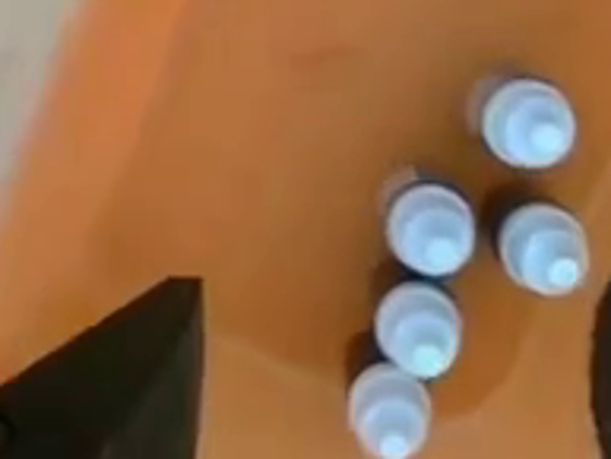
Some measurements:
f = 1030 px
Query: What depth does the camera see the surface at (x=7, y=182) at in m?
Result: 0.246 m
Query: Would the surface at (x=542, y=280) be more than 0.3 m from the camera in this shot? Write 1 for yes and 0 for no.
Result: 0
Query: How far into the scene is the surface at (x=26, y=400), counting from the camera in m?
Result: 0.076 m
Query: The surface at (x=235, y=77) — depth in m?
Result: 0.240 m
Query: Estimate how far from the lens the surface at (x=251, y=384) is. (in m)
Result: 0.257 m
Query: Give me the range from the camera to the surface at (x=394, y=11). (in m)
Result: 0.237 m
